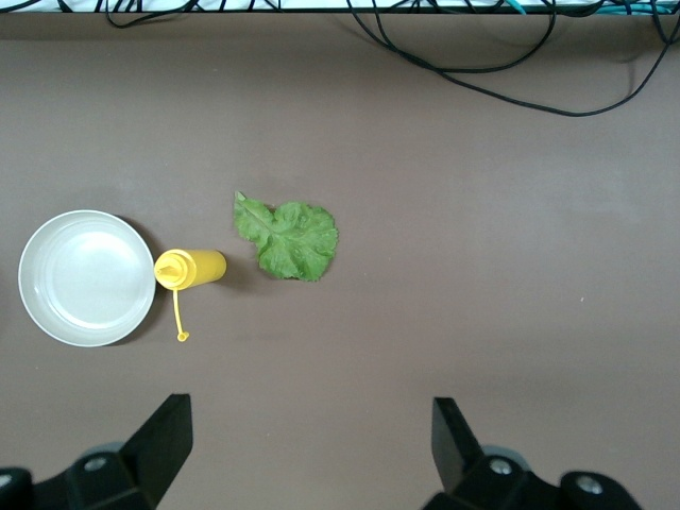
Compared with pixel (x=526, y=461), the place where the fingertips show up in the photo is higher.
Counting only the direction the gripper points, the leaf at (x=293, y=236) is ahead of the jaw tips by 17.4 inches.
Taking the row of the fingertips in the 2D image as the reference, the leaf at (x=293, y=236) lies above it.
